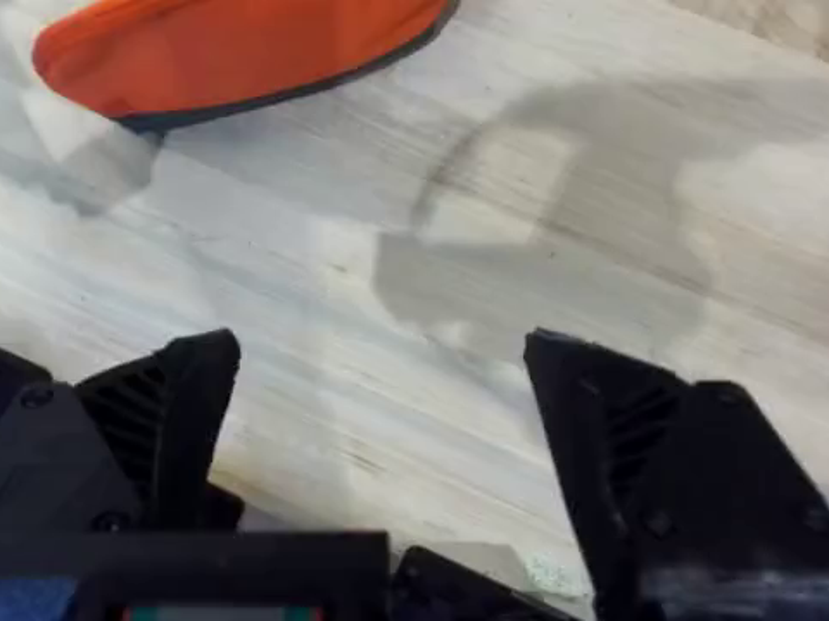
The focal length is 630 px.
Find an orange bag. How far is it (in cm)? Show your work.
Position in the image: (170, 62)
Edge pixels: (35, 65), (380, 65)
Span in pixels = 380 - 35 = 345 px
Actual span ≈ 19.0 cm
Distance from the camera = focal length * actual span / span in pixels = 630 * 19.0 / 345 = 34.7 cm
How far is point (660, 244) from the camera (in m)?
0.372
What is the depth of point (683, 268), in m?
0.373
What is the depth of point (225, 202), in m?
0.421
